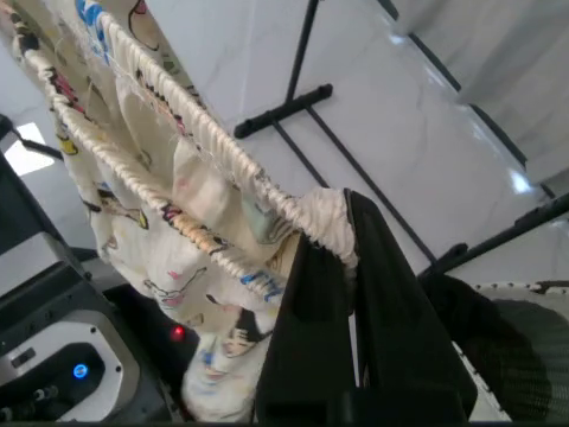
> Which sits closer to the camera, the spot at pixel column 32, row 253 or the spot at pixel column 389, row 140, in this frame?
Measured from the camera, the closer of the spot at pixel column 32, row 253 and the spot at pixel column 389, row 140 is the spot at pixel column 32, row 253.
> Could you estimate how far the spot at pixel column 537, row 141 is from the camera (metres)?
The distance between the lens and the spot at pixel column 537, row 141 is 1.334 metres.
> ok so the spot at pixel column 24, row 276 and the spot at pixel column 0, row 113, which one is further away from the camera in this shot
Comparing the spot at pixel column 24, row 276 with the spot at pixel column 0, row 113, the object at greater depth is the spot at pixel column 0, row 113.
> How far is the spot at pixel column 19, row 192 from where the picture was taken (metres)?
In camera coordinates, the spot at pixel column 19, row 192 has a depth of 0.537 metres.
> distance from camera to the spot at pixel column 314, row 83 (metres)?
The distance between the camera and the spot at pixel column 314, row 83 comes out to 1.405 metres.
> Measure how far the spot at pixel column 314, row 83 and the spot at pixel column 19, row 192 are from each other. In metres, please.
The distance separating the spot at pixel column 314, row 83 and the spot at pixel column 19, row 192 is roughly 1.086 metres.
